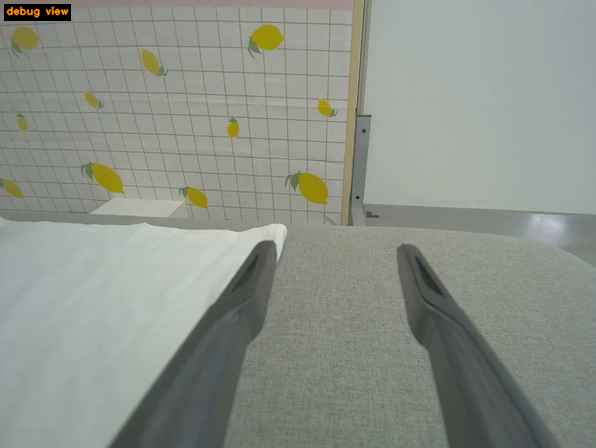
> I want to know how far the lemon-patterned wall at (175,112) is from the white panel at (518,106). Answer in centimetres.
97.8
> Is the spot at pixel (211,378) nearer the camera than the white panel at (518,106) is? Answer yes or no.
Yes.
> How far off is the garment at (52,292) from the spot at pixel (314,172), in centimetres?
65.7
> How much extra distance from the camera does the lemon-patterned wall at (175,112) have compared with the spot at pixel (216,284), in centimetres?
55.8
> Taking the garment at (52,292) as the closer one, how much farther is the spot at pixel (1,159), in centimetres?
69.6
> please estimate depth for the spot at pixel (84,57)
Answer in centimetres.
76.4
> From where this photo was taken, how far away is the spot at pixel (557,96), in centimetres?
82.3
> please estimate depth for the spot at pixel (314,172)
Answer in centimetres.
82.9
